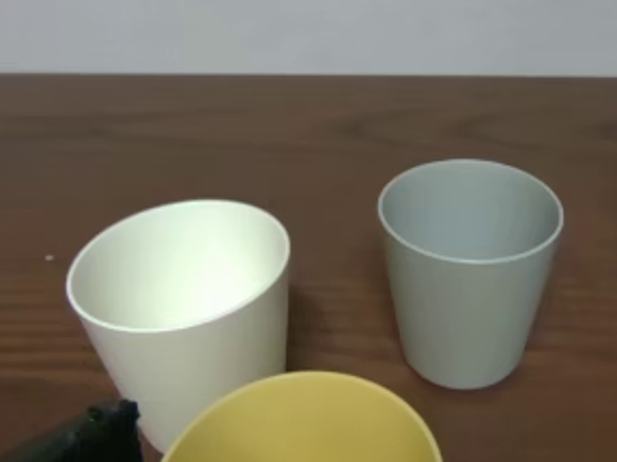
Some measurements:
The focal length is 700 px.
Question: Please report the distance between the lens and point (x=605, y=237).
Answer: 389 mm

Question: Please report the distance between the lens and point (x=48, y=402).
Answer: 337 mm

Question: Please report the distance between the lens and point (x=95, y=269).
Answer: 284 mm

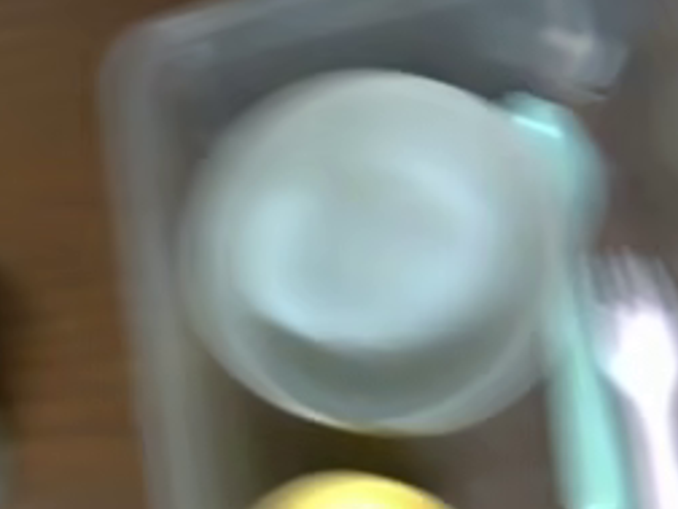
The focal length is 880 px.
Question: Please report the distance between the lens and point (x=14, y=434).
Answer: 345 mm

Question: Please report the distance between the lens and point (x=644, y=149).
Answer: 359 mm

Question: Please report the distance between the lens and point (x=248, y=76).
Answer: 285 mm

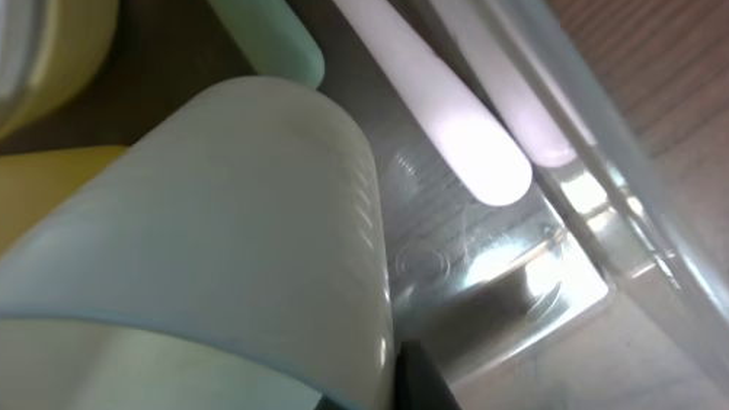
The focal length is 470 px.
Question: Please report the distance between the lens and point (x=584, y=117).
Answer: 155 mm

Question: Please report the distance between the lens and point (x=419, y=50).
Answer: 153 mm

Question: Please report the distance between the lens and point (x=79, y=45).
Answer: 137 mm

